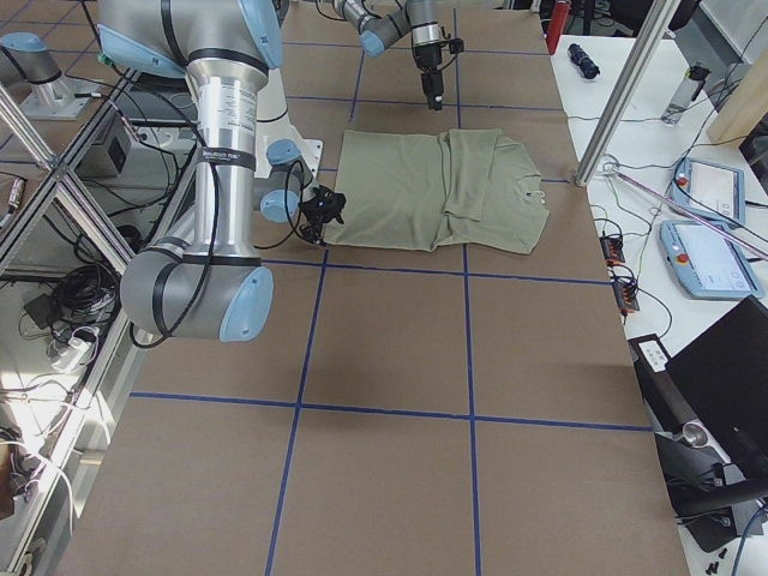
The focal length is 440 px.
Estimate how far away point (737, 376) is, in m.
0.837
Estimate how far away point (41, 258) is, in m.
2.174
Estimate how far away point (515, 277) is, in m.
1.232
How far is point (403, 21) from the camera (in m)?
1.262
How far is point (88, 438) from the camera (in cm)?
178.7
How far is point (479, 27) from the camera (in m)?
2.055
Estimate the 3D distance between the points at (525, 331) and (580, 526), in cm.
44.0
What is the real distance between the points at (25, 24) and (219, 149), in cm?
228.5
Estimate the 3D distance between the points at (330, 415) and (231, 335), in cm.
42.9
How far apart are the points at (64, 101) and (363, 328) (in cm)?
153.4
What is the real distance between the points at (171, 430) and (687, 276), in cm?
146.2
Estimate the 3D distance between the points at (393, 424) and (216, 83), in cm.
75.1
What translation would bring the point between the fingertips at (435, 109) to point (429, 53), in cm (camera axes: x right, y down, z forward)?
-2.8, -11.8, -9.6
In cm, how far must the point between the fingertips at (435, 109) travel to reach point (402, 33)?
23.2
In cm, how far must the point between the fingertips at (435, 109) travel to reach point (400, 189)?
26.2
